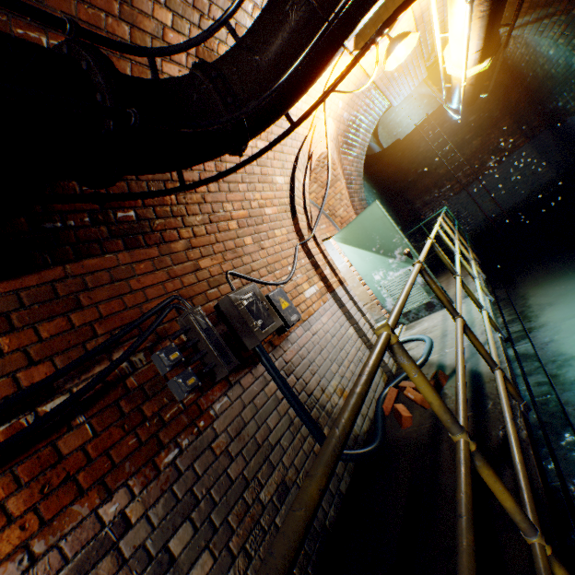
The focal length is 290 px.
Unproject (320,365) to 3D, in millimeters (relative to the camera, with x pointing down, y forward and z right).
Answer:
(813, 3089, 341)

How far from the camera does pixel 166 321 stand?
2062mm

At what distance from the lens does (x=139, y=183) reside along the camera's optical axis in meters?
2.11

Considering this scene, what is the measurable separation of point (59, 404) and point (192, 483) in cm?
85

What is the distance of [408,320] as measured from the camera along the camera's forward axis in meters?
5.37

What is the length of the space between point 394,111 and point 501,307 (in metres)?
21.5

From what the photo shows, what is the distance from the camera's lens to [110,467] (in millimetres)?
1480

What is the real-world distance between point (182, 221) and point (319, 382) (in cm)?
197

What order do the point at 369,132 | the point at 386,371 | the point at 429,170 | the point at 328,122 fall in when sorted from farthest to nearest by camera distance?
the point at 429,170
the point at 369,132
the point at 328,122
the point at 386,371

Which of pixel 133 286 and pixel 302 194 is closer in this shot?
pixel 133 286

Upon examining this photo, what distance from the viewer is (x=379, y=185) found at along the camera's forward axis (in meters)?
10.9

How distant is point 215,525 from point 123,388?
0.94 meters

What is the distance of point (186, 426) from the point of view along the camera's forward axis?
1.84m

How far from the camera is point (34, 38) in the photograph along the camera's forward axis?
1.49 m

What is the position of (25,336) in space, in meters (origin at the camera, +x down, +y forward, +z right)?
(0.24, 1.45, -1.29)

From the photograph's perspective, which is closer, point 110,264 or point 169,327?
point 110,264

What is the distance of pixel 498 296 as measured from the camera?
6.25 metres

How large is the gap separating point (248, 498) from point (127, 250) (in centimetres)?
181

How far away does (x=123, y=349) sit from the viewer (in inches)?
69.8

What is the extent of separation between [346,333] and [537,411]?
6.78 ft

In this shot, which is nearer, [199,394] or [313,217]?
[199,394]

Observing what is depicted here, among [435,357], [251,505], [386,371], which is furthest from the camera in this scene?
[386,371]

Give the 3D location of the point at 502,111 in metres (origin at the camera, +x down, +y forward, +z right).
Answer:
(-5.38, 9.01, 6.55)
